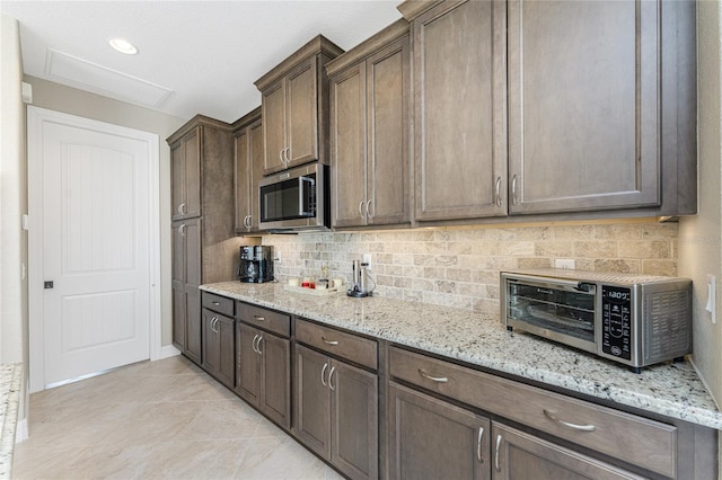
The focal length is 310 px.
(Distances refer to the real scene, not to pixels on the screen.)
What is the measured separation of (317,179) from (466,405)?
1.62 metres

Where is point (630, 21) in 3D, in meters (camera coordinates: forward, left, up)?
(1.07, -0.93, 0.75)

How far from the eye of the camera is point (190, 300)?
3279 mm

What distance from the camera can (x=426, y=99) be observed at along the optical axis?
164 cm

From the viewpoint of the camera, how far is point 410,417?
4.52 feet

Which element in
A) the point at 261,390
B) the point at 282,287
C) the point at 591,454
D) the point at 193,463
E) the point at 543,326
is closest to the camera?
the point at 591,454

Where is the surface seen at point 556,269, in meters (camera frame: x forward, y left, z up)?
(1.47, -0.92, -0.14)

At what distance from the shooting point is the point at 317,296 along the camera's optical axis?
7.71 feet

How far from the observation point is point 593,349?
41.7 inches

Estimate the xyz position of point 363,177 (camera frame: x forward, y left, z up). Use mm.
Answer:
(1991, -18, 401)

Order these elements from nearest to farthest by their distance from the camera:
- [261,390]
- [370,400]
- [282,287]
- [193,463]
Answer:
[370,400], [193,463], [261,390], [282,287]

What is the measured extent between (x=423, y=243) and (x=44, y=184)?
11.4 ft

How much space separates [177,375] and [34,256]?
1.67 meters

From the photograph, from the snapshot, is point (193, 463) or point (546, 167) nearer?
point (546, 167)

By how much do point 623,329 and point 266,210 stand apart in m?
2.37

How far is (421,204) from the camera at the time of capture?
1.68 meters

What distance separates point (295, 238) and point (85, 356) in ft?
7.83

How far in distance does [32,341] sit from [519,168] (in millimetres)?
4094

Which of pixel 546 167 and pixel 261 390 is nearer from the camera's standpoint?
pixel 546 167

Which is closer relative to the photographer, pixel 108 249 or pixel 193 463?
pixel 193 463

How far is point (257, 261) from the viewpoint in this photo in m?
3.23

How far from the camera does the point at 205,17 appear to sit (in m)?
2.02

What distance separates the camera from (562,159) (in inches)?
48.1
